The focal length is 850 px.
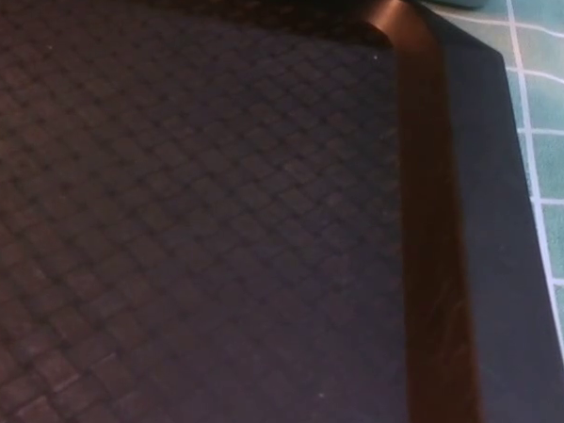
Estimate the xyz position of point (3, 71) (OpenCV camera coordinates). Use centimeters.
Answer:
(-9.8, -5.1, 32.5)

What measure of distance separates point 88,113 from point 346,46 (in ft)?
0.366

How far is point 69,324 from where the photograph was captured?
0.830 feet

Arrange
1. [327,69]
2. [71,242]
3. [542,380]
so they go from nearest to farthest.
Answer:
[542,380] → [71,242] → [327,69]

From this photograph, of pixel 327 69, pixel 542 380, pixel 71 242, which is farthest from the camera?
pixel 327 69

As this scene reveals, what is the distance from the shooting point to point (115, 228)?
279 millimetres

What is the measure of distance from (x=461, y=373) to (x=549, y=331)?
0.029 m

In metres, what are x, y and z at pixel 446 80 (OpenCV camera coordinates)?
(0.060, -0.048, 0.307)

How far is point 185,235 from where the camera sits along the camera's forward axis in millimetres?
280

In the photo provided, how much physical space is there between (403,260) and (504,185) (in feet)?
0.137

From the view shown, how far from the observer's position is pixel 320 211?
0.961ft

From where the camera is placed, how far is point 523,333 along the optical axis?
23.0cm

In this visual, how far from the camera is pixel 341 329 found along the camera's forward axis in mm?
259

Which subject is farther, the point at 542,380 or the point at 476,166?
the point at 476,166

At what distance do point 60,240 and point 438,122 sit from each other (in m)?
0.130

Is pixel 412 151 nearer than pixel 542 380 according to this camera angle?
No

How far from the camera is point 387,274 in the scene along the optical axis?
276 mm

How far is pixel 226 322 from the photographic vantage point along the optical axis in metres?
0.257

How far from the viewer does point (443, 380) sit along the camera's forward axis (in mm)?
233

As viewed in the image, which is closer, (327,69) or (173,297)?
(173,297)

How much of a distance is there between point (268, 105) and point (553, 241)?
118 mm

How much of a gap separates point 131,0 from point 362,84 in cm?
10.2

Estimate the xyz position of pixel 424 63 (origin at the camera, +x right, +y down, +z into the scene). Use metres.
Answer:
(0.056, -0.059, 0.332)
